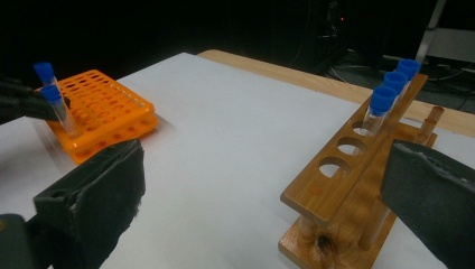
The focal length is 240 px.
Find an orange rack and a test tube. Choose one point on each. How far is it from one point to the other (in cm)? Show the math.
Orange rack: at (114, 117), depth: about 34.2 cm
Test tube: at (49, 91), depth: about 26.9 cm
Offset in the image plane: about 4.3 cm
Depth offset = 34.2 - 26.9 = 7.3 cm
Straight-line distance = sqrt(offset in the image plane^2 + depth offset^2) = sqrt(4.3^2 + 7.3^2) = 8.5 cm
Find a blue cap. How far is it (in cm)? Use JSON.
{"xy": [394, 81], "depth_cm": 20.4}
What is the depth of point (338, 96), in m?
0.454
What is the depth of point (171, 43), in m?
1.322
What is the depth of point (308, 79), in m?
0.521
